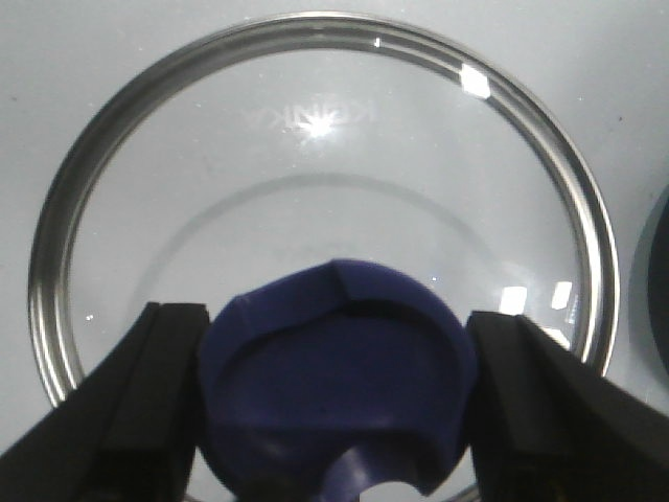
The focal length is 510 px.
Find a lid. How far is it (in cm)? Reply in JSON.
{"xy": [296, 141], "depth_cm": 20.8}
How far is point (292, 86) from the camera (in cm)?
20.6
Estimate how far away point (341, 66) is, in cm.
20.6
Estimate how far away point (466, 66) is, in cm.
16.7
